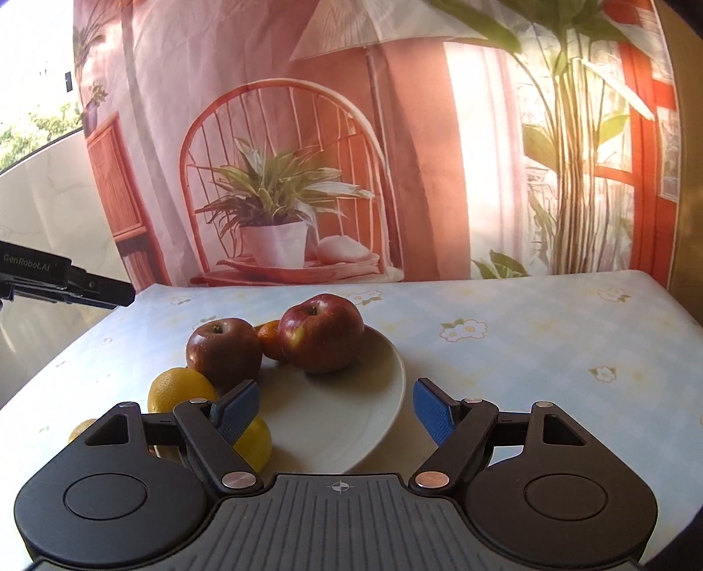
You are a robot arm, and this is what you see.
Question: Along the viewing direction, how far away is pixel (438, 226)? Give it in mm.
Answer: 476 mm.

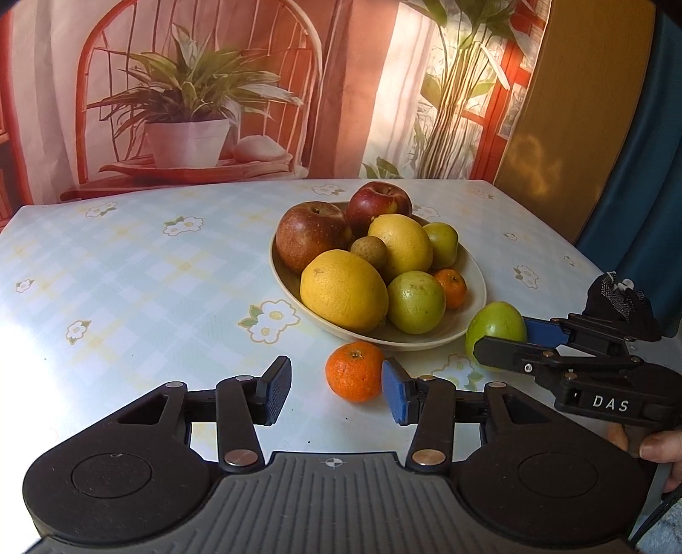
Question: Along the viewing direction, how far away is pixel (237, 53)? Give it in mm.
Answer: 346 mm.

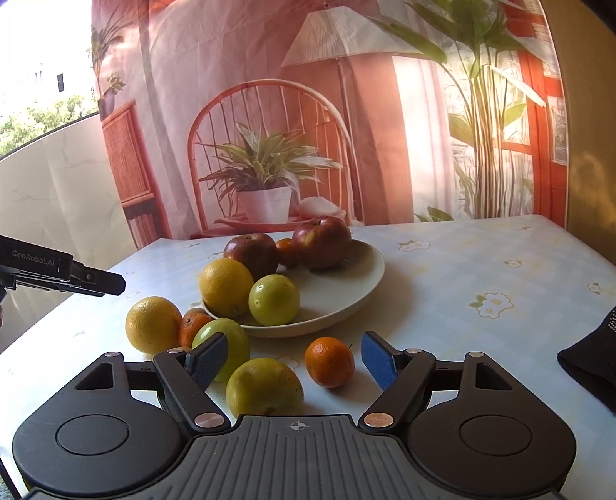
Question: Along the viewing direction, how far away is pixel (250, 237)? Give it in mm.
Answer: 339 mm.

